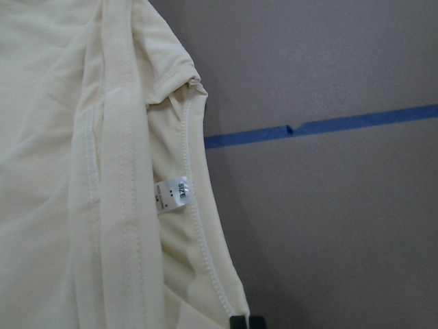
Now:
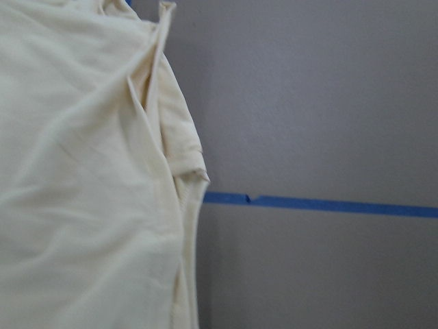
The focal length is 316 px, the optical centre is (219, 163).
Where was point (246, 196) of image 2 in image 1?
[287, 127]
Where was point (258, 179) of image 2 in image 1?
[298, 106]
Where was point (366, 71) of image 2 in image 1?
out of view
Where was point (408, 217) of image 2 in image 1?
out of view
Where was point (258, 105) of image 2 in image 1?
[282, 28]
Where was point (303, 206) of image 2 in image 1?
[361, 124]
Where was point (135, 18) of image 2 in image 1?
out of view
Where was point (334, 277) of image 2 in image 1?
[421, 199]
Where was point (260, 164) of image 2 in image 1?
[297, 89]
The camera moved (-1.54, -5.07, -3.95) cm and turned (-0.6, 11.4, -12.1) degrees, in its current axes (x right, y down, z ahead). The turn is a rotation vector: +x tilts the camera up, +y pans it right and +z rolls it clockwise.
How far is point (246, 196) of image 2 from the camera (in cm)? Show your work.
Same point in image 1: (287, 127)
Lens distortion: small
With the camera's turn undone = (287, 127) rotated by (0.6, -11.4, 12.1) degrees = (230, 133)
Disparity in y = 133 − 196 = -63 px
Pixels from centre = 133 − 163 = -30 px
Depth = (focal length × move down − pixels from centre × move ahead) ÷ disparity = (316 × (-5.07) − (-30) × (-3.95)) ÷ (-63) = (-1602.12 − 118.5) ÷ (-63) = -1720.62 ÷ (-63) = 27.3 cm
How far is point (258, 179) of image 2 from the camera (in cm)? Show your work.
Same point in image 1: (298, 106)
Lens distortion: small
With the camera's turn undone = (298, 106) rotated by (0.6, -11.4, 12.1) degrees = (244, 115)
Disparity in y = 115 − 179 = -64 px
Pixels from centre = 115 − 163 = -48 px
Depth = (focal length × move down − pixels from centre × move ahead) ÷ disparity = (316 × (-5.07) − (-48) × (-3.95)) ÷ (-64) = (-1602.12 − 189.6) ÷ (-64) = -1791.72 ÷ (-64) = 28.0 cm
